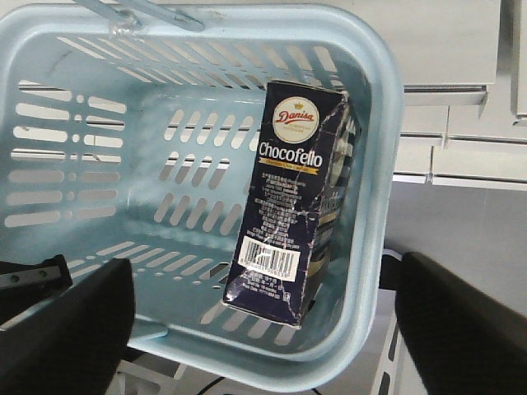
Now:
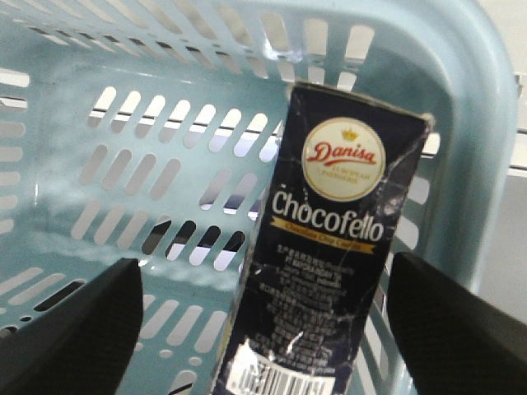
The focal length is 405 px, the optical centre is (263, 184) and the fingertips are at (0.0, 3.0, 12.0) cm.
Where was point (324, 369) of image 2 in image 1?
[291, 245]
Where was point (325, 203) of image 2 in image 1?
[286, 145]
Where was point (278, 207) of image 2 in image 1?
[262, 151]
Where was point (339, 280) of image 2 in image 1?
[296, 189]
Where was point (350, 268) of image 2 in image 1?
[302, 182]
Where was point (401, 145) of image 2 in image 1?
[328, 109]
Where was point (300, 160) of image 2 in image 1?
[272, 122]
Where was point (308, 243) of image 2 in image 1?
[278, 169]
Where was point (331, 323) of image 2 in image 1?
[293, 216]
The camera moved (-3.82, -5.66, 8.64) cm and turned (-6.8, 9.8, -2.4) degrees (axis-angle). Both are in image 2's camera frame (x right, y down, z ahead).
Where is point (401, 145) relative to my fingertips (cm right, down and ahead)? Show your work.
In image 1: (328, 109)
Lens distortion: small
Corrected for the turn = (328, 109) rotated by (6.8, -9.8, 2.4) degrees = (263, 61)
Disparity in x = 263 − 401 = -138 px
Pixels from centre = 263 − 263 = 0 px
Depth = (focal length × move right − pixels from centre × move ahead) ÷ disparity = (405 × (-3.82) − 0 × 8.64) ÷ (-138) = (-1547.1 − 0) ÷ (-138) = -1547.1 ÷ (-138) = 11.2 cm
Right of the camera = (x − centre x) × depth ÷ focal length = (401 − 263) × 11.2 ÷ 405 = 3.8 cm
Down from the camera = (y − centre y) × depth ÷ focal length = (145 − 184) × 11.2 ÷ 405 = -1.1 cm
From the fingertips = (right, down, depth) − fingertips = (3.8, -1.1, 11.2) − (0.0, 3.0, 12.0) = (3.8, -4.1, -0.8) cm
Would the fingertips close on that exact spot? no
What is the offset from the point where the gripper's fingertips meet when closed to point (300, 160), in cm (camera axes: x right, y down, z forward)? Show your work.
In image 1: (272, 122)
Lens distortion: small
Corrected for the turn = (272, 122) rotated by (6.8, -9.8, 2.4) degrees = (205, 70)
Disparity in x = 205 − 300 = -95 px
Pixels from centre = 205 − 263 = -58 px
Depth = (focal length × move right − pixels from centre × move ahead) ÷ disparity = (405 × (-3.82) − (-58) × 8.64) ÷ (-95) = (-1547.1 − (-501.12)) ÷ (-95) = -1045.98 ÷ (-95) = 11.0 cm
Right of the camera = (x − centre x) × depth ÷ focal length = (300 − 263) × 11.0 ÷ 405 = 1.0 cm
Down from the camera = (y − centre y) × depth ÷ focal length = (160 − 184) × 11.0 ÷ 405 = -0.7 cm
From the fingertips = (right, down, depth) − fingertips = (1.0, -0.7, 11.0) − (0.0, 3.0, 12.0) = (1.0, -3.7, -1.0) cm
Would the fingertips close on that exact spot? no
